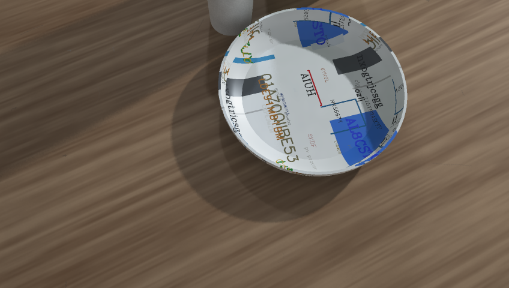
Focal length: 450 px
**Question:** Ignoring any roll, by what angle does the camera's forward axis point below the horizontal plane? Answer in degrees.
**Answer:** 68

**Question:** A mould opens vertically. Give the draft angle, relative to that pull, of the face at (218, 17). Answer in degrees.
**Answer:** 2

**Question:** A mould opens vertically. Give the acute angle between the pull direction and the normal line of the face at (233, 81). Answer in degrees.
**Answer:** 34

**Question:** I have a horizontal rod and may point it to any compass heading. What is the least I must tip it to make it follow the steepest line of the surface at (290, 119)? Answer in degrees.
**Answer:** 0

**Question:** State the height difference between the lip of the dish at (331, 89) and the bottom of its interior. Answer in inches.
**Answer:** 0.6

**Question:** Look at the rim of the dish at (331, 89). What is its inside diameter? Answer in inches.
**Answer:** 4.5

